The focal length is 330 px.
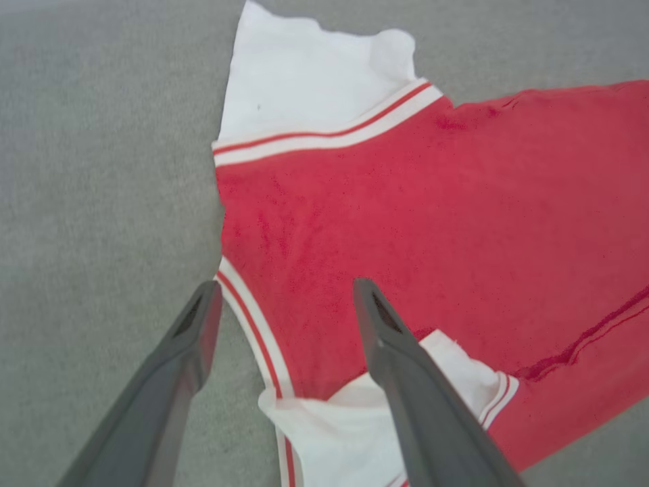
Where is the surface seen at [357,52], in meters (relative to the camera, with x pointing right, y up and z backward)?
(0.025, 0.142, -0.245)

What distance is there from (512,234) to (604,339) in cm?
10.4

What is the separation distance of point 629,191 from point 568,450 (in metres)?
0.20

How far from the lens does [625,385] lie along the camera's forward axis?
0.26 metres

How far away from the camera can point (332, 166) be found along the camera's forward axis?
222mm

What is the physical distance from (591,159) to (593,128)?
3.0cm

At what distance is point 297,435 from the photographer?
0.545 ft

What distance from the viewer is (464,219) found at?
0.23 metres

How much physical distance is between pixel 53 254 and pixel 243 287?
0.12 m

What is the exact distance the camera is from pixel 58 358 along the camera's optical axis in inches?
6.85

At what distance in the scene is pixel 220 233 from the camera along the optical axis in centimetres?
20.1

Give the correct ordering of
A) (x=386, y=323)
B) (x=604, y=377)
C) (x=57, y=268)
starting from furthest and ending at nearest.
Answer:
(x=604, y=377) > (x=57, y=268) > (x=386, y=323)

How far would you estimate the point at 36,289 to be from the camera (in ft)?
0.58

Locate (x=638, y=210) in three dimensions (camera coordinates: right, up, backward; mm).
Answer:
(250, 26, -277)

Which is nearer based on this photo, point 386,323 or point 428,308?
point 386,323

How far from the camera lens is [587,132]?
27.9 centimetres

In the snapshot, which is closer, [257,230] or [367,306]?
[367,306]

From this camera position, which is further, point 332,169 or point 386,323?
point 332,169

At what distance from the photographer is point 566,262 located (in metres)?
0.25

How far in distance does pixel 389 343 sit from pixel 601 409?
26.3 cm

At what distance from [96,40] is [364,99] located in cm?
19.9

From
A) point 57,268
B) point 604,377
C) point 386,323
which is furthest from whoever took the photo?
point 604,377

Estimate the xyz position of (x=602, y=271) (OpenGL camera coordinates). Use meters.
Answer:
(0.205, -0.021, -0.257)
